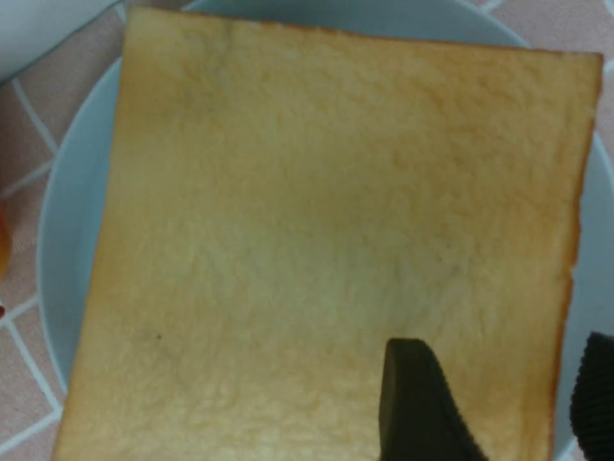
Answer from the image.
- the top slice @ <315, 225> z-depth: 17 centimetres.
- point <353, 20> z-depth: 23 centimetres.
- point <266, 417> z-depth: 16 centimetres.
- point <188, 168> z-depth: 17 centimetres.
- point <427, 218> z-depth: 17 centimetres.
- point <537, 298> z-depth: 16 centimetres.
